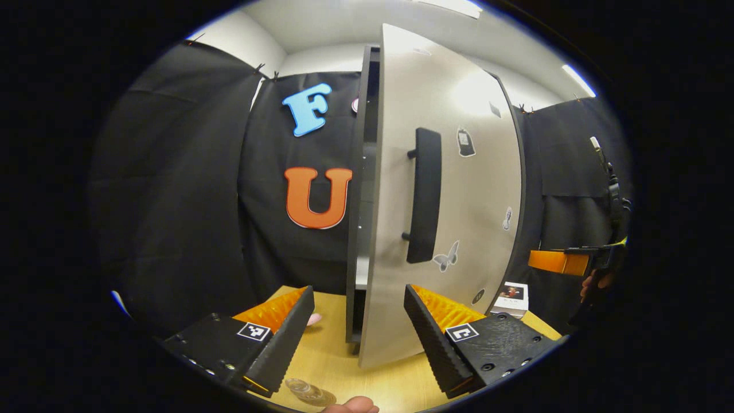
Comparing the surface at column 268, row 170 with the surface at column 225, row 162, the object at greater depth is the surface at column 268, row 170.
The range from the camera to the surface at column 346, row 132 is 783 millimeters.
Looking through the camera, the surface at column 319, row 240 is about 789 millimeters away.
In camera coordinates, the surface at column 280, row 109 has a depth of 761 millimeters.
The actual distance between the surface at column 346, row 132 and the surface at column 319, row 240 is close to 572 millimeters.
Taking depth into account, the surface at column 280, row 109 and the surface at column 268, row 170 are 393 millimeters apart.
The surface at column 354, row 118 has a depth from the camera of 782 millimeters.
